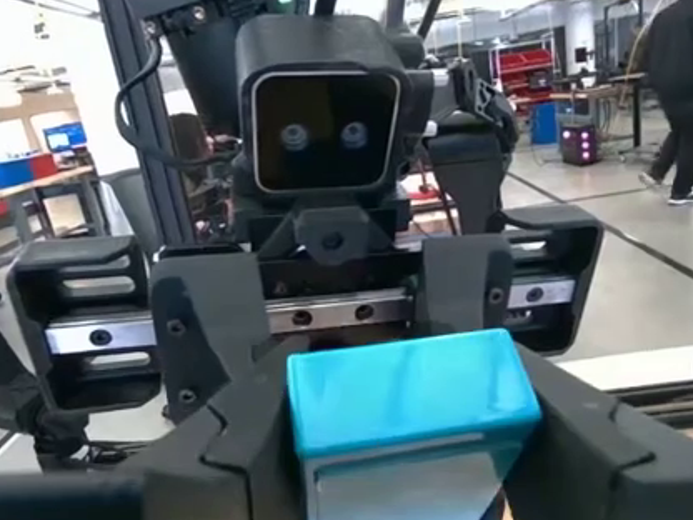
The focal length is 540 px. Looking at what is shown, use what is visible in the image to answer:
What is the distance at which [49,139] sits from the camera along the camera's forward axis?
4.970 m

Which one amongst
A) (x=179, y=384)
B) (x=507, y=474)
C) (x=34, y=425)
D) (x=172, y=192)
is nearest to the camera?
(x=507, y=474)

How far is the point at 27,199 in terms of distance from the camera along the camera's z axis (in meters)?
4.867

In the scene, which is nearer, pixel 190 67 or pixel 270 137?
pixel 270 137

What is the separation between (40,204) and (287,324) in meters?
5.467

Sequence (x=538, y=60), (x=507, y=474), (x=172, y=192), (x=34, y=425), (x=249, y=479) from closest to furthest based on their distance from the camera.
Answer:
(x=249, y=479) → (x=507, y=474) → (x=172, y=192) → (x=34, y=425) → (x=538, y=60)

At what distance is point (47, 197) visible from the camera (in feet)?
16.106

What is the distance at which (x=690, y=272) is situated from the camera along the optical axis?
3.147m

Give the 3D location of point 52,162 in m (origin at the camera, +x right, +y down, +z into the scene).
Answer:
(-2.589, -0.857, 4.776)

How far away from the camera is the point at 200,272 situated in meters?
0.148

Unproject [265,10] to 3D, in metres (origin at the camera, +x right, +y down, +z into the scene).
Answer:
(-0.030, -0.094, 0.205)

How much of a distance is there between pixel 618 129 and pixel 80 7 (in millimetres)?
5556

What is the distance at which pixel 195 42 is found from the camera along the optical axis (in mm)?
210

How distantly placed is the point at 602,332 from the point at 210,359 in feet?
9.419

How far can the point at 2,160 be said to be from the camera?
454.1cm

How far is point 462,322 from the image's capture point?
0.154 metres

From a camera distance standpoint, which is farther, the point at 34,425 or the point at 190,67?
the point at 34,425

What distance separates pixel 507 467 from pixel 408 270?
0.099m

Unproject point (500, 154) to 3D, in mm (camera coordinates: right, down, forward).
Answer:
(152, -104, 532)

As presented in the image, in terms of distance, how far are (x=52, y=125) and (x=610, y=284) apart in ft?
15.806

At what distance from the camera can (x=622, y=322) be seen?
9.011 ft

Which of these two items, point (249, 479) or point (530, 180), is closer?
point (249, 479)

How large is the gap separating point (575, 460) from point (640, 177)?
19.524 feet
